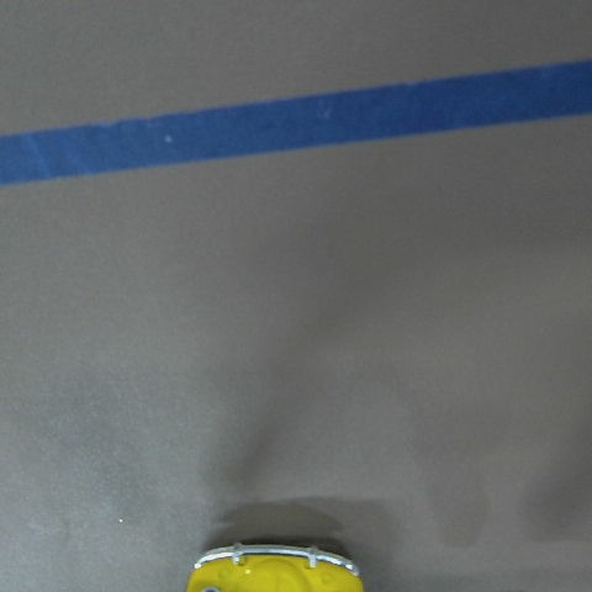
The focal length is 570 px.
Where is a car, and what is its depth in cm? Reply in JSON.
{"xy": [239, 567], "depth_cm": 15.1}
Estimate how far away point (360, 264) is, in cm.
12.9
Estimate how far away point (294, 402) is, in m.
0.143
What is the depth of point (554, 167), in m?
0.119
